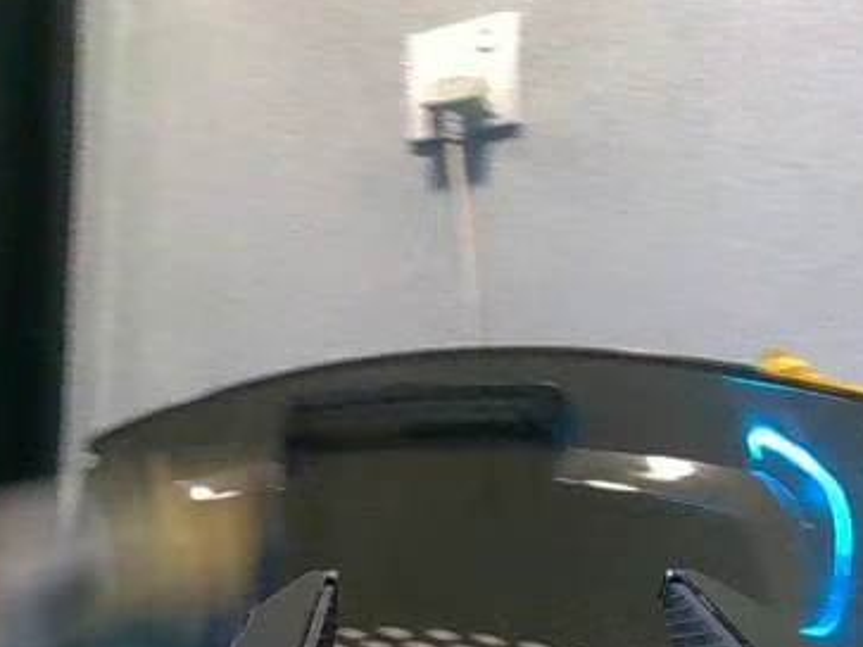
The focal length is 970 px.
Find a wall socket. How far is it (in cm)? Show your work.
Pixel: (481, 46)
Edges: (407, 77), (519, 77)
Apparent span = 519 - 407 = 112 px
Physical span ~ 8.0 cm
Depth = focal length * physical span / apparent span = 970 * 8.0 / 112 = 69.3 cm
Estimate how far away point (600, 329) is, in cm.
60.5
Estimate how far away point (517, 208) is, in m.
0.633
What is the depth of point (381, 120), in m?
0.680
